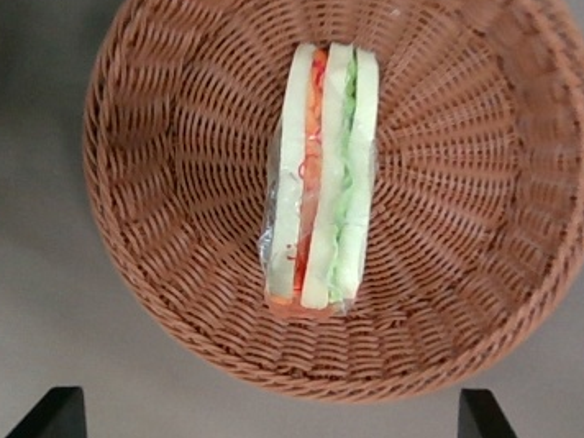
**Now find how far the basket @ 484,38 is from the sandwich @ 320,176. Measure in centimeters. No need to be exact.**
roughly 13 centimeters

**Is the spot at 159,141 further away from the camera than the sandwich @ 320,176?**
yes

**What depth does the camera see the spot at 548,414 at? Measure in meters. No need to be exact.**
0.44 meters from the camera.

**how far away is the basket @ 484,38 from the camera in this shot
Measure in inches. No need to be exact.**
It's about 14 inches away.

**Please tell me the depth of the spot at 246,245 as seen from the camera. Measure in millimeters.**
It's about 425 millimeters away.

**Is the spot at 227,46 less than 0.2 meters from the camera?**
no

